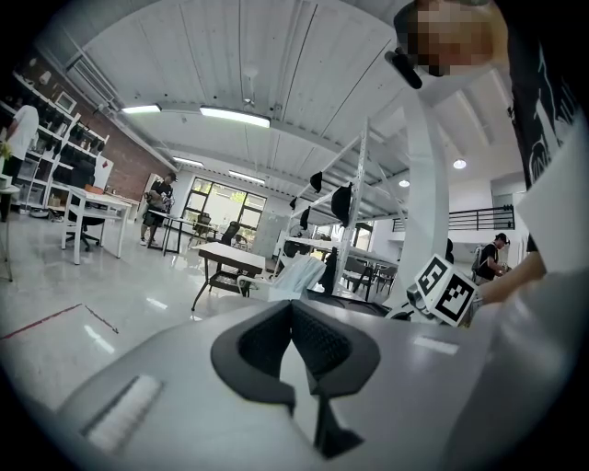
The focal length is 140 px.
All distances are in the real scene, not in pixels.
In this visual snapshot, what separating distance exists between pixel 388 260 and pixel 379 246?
4530mm

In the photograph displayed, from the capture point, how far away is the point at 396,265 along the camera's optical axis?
0.81 m

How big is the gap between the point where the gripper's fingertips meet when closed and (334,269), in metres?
0.69

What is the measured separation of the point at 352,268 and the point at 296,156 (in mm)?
2720

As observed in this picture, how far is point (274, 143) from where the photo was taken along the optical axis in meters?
2.74

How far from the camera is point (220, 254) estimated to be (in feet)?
3.97

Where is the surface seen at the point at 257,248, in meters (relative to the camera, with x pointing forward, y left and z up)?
(4.988, 1.202, -0.620)

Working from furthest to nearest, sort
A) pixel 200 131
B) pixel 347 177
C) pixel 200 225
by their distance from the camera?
pixel 200 225 → pixel 200 131 → pixel 347 177

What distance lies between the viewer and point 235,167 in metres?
4.06

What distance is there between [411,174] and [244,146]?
3.48 m

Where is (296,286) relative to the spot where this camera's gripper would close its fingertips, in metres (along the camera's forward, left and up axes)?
(0.684, -0.033, -0.273)

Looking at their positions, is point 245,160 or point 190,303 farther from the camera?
point 245,160

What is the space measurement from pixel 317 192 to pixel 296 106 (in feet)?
4.91

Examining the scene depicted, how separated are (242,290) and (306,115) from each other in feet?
8.54

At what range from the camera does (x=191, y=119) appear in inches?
84.14

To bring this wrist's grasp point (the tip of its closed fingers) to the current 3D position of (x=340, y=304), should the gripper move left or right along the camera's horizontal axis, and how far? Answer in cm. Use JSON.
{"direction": "right", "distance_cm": 12.6}

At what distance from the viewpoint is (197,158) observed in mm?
3722

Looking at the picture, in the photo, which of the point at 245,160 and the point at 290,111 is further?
the point at 245,160

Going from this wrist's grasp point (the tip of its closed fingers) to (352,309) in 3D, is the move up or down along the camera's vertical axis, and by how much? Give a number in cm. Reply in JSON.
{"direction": "down", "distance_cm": 14.9}

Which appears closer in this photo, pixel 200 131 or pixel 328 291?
pixel 328 291

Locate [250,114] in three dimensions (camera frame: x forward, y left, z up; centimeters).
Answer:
(161.4, 56.6, 170.7)

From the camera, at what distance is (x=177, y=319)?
2.890 feet

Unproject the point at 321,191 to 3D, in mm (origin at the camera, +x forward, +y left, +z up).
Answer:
(2121, -502, 640)

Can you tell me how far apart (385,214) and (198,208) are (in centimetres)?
530.8

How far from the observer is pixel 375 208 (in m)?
1.13

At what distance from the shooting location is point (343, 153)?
3.609 ft

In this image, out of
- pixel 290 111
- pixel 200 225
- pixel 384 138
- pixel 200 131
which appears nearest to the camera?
pixel 384 138
